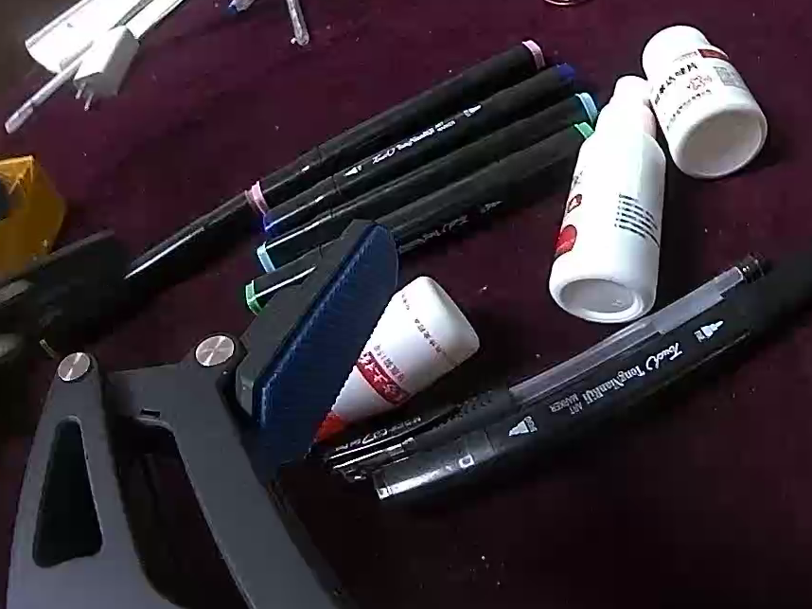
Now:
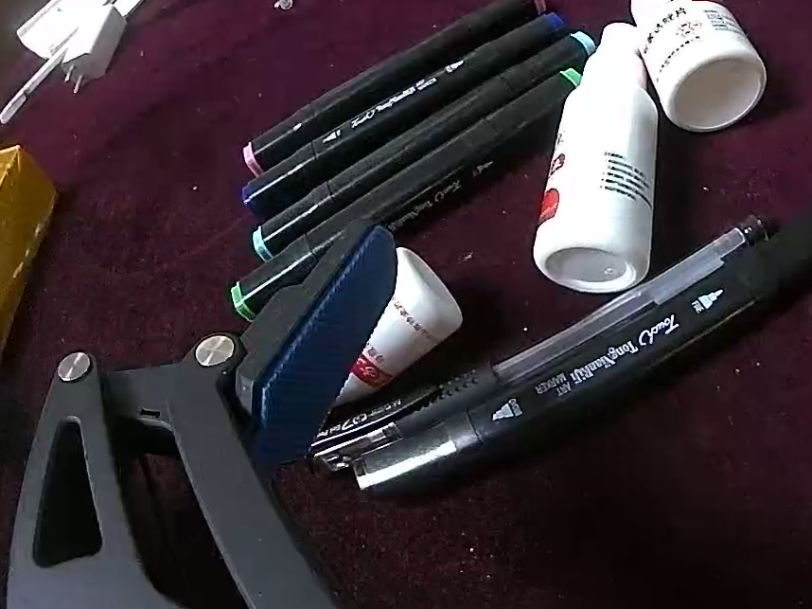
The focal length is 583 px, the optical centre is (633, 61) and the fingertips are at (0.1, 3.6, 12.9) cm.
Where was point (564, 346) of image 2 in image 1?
[576, 370]
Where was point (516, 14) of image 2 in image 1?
[529, 64]
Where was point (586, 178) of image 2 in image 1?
[600, 217]
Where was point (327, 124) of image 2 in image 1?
[346, 160]
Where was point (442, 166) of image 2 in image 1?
[453, 201]
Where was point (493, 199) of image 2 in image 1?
[505, 237]
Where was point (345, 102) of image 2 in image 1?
[364, 141]
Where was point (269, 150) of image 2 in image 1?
[288, 183]
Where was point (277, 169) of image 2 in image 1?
[296, 200]
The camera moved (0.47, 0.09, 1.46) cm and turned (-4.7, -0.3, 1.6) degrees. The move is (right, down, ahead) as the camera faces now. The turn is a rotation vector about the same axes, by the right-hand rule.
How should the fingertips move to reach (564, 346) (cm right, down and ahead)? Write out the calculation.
Same point in image 1: (576, 370)
Lens distortion: too large to triangulate
Depth by eye ≈ 12.8 cm
Right of the camera ≈ -1.7 cm
Down from the camera ≈ 6.9 cm
Offset = (right, down, depth) − fingertips = (-1.7, 6.9, 12.8) − (0.1, 3.6, 12.9) = (-1.8, 3.3, -0.1) cm
Between the fingers? no
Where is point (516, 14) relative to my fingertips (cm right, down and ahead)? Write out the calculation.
Same point in image 1: (529, 64)
Lens distortion: too large to triangulate
Depth by eye ≈ 23.9 cm
Right of the camera = (x − centre x) × depth / focal length = (516 − 633) × 23.9 / 583 = -4.8 cm
Down from the camera = (y − centre y) × depth / focal length = (14 − 61) × 23.9 / 583 = -1.9 cm
Offset = (right, down, depth) − fingertips = (-4.8, -1.9, 23.9) − (0.1, 3.6, 12.9) = (-4.9, -5.5, 11.0) cm
Between the fingers? no
